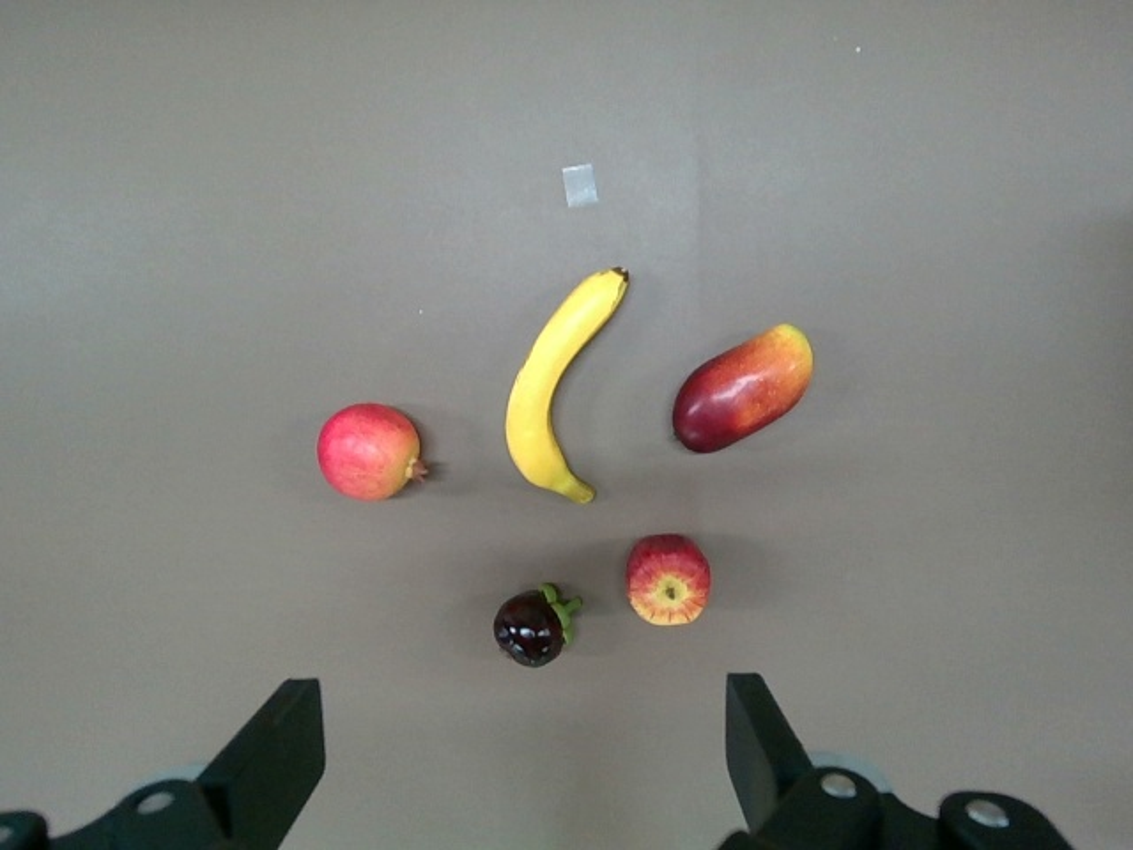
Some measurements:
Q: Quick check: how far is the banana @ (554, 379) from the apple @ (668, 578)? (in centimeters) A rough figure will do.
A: 17 centimeters.
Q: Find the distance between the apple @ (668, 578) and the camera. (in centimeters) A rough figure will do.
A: 52 centimeters.
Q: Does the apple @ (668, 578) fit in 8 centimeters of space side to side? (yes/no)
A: Yes.
